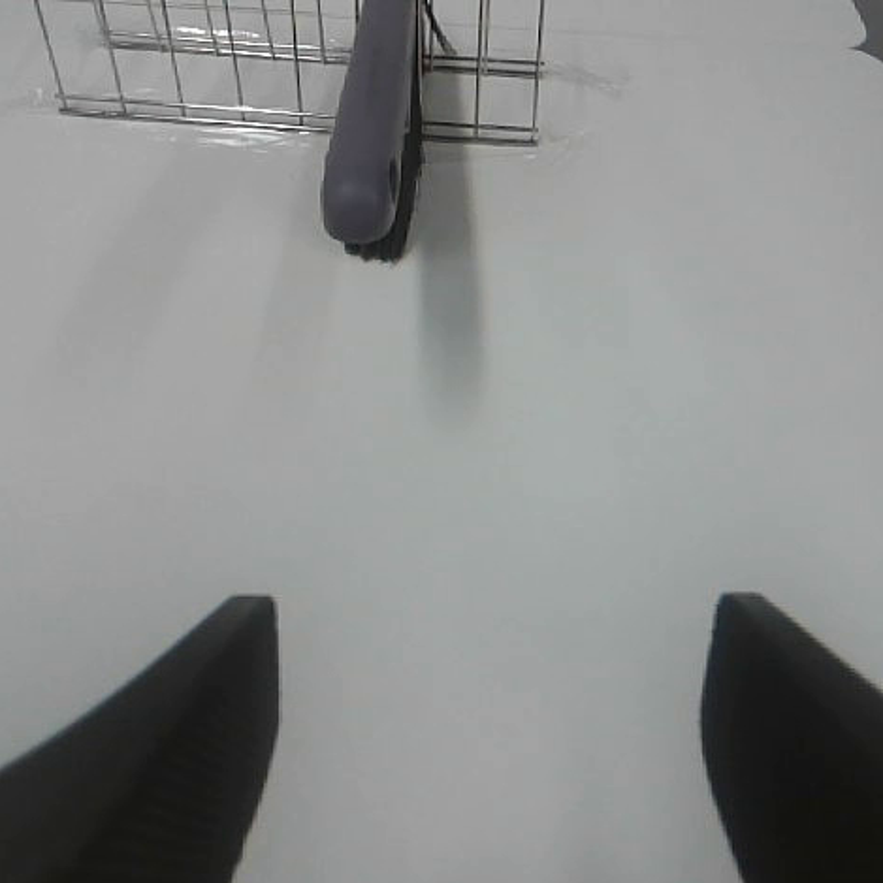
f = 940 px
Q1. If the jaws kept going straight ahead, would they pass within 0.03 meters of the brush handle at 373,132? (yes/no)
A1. no

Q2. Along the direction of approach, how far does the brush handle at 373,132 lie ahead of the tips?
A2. The brush handle at 373,132: 0.294 meters.

